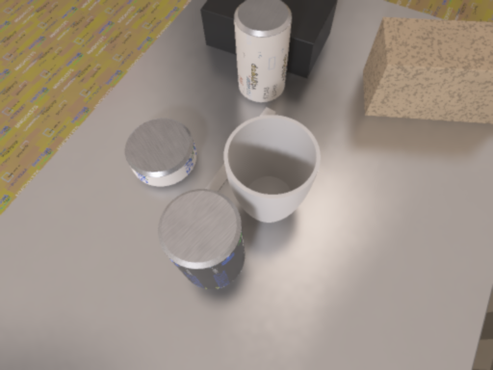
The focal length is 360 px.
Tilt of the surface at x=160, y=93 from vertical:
90°
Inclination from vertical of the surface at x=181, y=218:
90°
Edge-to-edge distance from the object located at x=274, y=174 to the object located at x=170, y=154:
6.5 centimeters
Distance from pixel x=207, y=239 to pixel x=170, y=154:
16.1 centimeters
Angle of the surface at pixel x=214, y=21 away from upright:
0°
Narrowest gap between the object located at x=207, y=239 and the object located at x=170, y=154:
6.8 centimeters
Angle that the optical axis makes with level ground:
64°
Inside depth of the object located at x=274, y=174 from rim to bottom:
10.2 centimeters
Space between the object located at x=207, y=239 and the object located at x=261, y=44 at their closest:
18.7 centimeters
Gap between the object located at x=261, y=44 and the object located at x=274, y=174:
10.1 centimeters
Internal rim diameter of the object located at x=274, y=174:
8.4 centimeters
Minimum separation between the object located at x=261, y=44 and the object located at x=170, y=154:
10.0 centimeters
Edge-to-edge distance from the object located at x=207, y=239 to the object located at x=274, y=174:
1.3 centimeters
